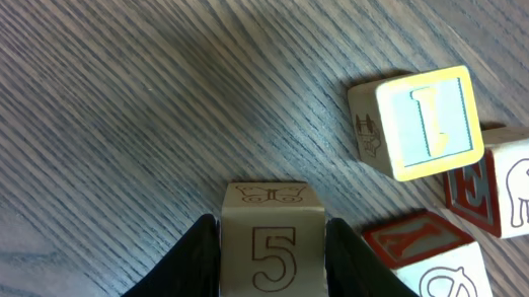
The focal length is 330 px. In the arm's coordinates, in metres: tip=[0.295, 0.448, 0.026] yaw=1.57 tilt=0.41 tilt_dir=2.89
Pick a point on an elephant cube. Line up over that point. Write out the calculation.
Elephant cube: at (519, 194)
Where the gripper would land: (280, 233)
Gap right in the picture: about 0.072 m
Gap up in the picture: about 0.011 m
Picture right, in the arm's axes = (cos(yaw), sin(yaw)) = (cos(1.57), sin(1.57)) = (0.001, 1.000)
Picture up, in the arm's axes = (-sin(yaw), cos(yaw)) = (-1.000, 0.001)
Move = gap right * picture right + gap up * picture up = 0.072 * (0.001, 1.000) + 0.011 * (-1.000, 0.001) = (-0.011, 0.072) m
New position = tip + move = (0.295, 0.448) + (-0.011, 0.072) = (0.284, 0.520) m
Distance to move = sqrt((-0.011)^2 + 0.072^2) = 0.073 m
Lined up to begin with (within 0.02 m)? 0.073 >= 0.02, so no
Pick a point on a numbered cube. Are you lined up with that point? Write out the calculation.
Numbered cube: at (412, 109)
Where the gripper would land: (280, 233)
Gap right in the picture: about 0.038 m
Gap up in the picture: about 0.036 m
Picture right, in the arm's axes = (cos(yaw), sin(yaw)) = (cos(1.57), sin(1.57)) = (0.001, 1.000)
Picture up, in the arm's axes = (-sin(yaw), cos(yaw)) = (-1.000, 0.001)
Move = gap right * picture right + gap up * picture up = 0.038 * (0.001, 1.000) + 0.036 * (-1.000, 0.001) = (-0.036, 0.038) m
New position = tip + move = (0.295, 0.448) + (-0.036, 0.038) = (0.259, 0.486) m
Distance to move = sqrt((-0.036)^2 + 0.038^2) = 0.052 m
Lined up (within 0.02 m)? 0.052 >= 0.02, so no
